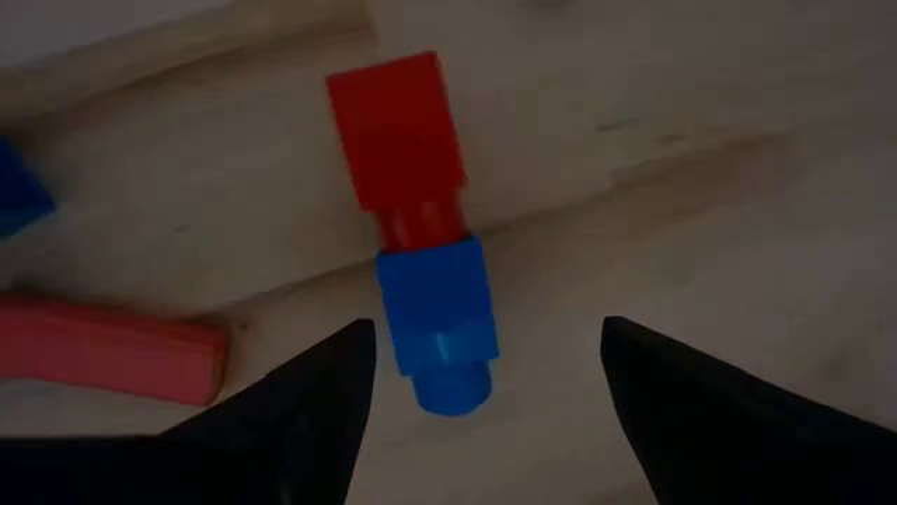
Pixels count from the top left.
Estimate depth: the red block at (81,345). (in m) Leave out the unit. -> 0.144
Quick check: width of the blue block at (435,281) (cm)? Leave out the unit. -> 3.1
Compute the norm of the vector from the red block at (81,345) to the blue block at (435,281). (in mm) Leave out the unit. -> 117
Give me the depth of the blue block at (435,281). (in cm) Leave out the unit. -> 13.4
